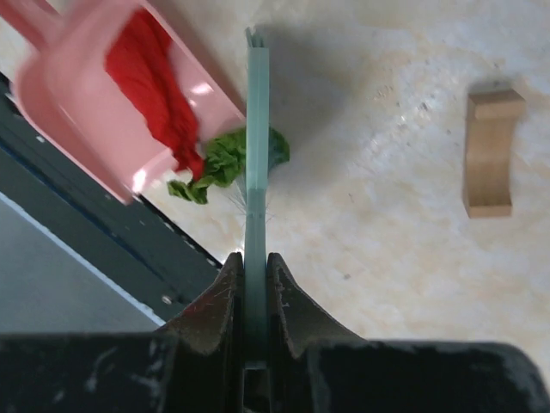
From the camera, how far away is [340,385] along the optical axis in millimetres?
40

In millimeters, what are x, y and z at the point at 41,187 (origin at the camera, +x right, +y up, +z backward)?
(-229, 19, -359)

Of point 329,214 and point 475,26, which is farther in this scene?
point 329,214

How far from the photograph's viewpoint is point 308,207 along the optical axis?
0.301m

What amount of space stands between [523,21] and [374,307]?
9.37 inches

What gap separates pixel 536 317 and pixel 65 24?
415 mm

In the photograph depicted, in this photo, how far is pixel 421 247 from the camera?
0.294 m

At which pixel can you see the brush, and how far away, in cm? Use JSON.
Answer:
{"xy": [255, 171], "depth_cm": 15.8}

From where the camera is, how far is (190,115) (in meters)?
0.278

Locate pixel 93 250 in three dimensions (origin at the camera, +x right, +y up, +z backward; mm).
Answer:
(-191, -47, -386)

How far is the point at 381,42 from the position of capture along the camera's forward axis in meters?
0.229

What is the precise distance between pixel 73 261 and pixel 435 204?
368 millimetres

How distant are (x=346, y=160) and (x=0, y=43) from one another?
294 millimetres

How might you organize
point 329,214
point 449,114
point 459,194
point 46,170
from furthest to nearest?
point 46,170
point 329,214
point 459,194
point 449,114

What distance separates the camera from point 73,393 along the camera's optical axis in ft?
0.124

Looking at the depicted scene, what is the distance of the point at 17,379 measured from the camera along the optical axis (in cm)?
3.9

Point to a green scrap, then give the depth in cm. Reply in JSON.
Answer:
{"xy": [223, 158], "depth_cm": 27.9}

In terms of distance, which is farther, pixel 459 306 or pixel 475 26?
pixel 459 306

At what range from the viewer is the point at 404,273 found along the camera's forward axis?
0.309 metres
